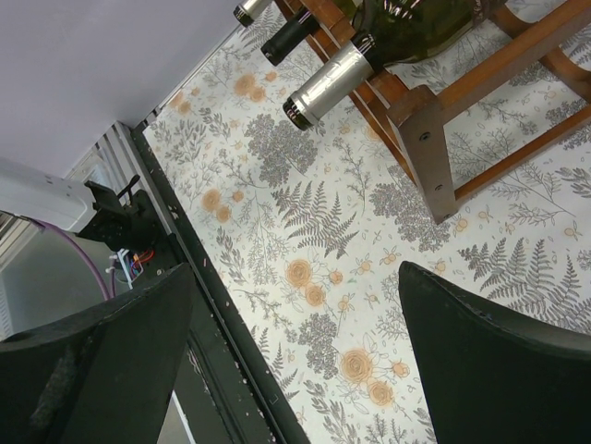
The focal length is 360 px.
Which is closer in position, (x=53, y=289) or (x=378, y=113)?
(x=378, y=113)

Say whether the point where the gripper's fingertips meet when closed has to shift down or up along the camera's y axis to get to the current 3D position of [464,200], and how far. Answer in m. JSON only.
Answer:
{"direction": "up", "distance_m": 0.050}

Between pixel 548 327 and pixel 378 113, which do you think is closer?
pixel 548 327

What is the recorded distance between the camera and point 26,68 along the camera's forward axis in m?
0.640

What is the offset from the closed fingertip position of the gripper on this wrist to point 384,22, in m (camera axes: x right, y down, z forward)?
(0.058, -0.154, 0.088)

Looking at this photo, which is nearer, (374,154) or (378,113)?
(378,113)

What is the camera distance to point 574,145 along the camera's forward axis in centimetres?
41.2

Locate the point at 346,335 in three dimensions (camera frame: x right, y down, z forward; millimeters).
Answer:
(62, 143, 474)

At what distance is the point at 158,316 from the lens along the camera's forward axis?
0.111m

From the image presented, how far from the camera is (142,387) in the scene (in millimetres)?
100

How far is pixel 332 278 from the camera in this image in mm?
500

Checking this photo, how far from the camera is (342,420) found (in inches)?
17.78

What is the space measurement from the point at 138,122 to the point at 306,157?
1.578ft

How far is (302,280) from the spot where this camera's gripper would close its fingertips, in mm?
375

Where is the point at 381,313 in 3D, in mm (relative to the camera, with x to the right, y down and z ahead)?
(106, 111, 462)

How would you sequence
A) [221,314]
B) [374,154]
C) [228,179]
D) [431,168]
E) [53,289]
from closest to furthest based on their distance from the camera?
[431,168]
[374,154]
[221,314]
[228,179]
[53,289]

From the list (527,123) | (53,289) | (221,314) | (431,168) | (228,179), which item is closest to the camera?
(431,168)

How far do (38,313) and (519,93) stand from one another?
959 mm

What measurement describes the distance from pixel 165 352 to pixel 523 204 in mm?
436

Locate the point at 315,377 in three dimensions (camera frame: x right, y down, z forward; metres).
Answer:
(0.022, 0.201, 0.479)

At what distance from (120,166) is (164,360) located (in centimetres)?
74.3

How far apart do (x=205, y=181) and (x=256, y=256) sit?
18.1 cm

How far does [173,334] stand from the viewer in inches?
4.85

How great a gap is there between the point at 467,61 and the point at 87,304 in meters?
0.777

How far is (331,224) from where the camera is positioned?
0.520 meters

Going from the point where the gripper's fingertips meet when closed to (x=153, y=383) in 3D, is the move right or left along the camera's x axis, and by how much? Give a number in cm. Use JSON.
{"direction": "left", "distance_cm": 4.2}

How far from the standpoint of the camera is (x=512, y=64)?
8.76 inches
